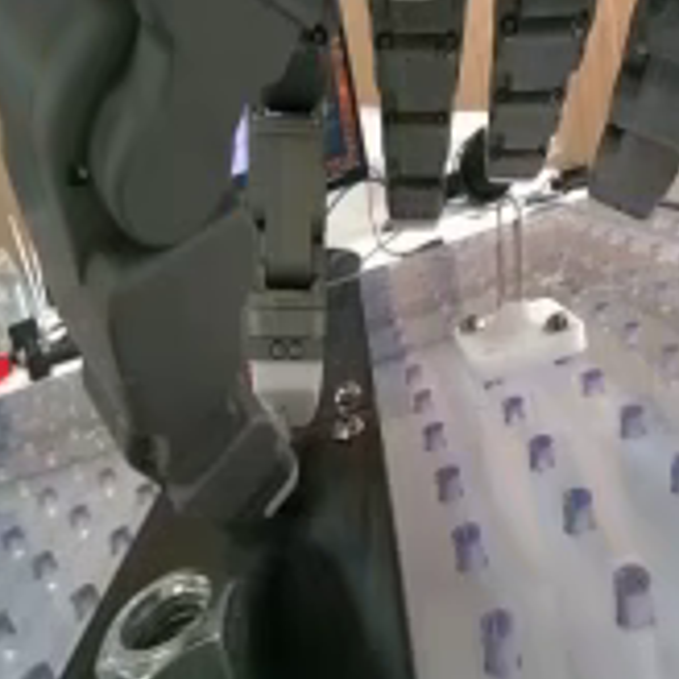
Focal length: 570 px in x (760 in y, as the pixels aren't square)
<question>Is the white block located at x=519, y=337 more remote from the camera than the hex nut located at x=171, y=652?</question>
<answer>yes</answer>
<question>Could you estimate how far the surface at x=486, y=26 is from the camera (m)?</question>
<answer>2.27 m</answer>
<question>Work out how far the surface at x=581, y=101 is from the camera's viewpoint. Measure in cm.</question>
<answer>235 cm</answer>
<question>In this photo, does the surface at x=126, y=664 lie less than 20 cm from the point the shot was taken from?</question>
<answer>yes</answer>
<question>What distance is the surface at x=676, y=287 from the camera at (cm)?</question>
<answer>20 cm</answer>
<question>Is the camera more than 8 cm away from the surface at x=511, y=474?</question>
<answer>yes</answer>
